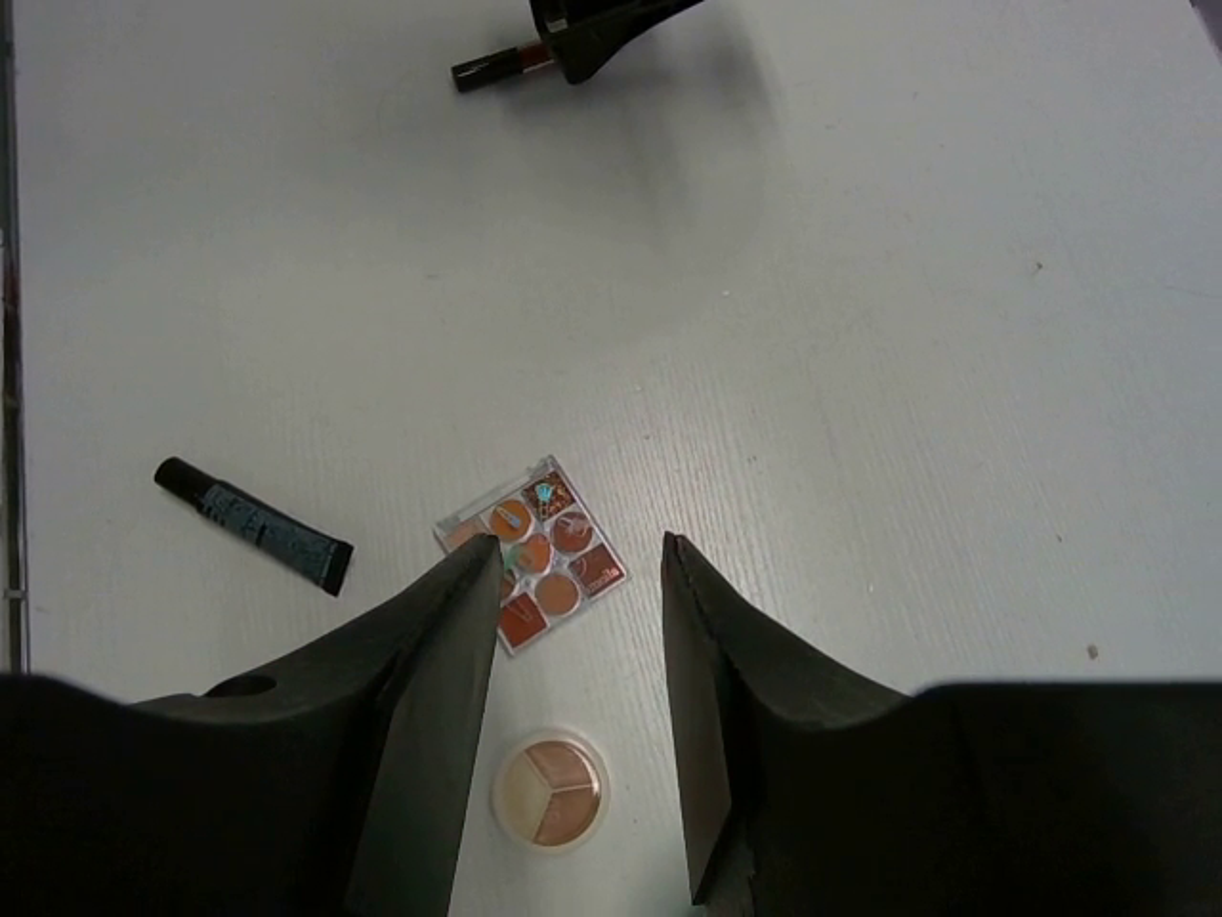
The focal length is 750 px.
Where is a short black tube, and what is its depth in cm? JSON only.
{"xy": [254, 526], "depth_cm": 33.3}
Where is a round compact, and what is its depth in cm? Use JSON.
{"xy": [547, 793], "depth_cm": 31.3}
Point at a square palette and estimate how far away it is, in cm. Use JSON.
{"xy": [535, 558], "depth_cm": 34.8}
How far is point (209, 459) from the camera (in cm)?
35.4
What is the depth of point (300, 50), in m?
0.42
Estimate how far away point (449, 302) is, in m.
0.38
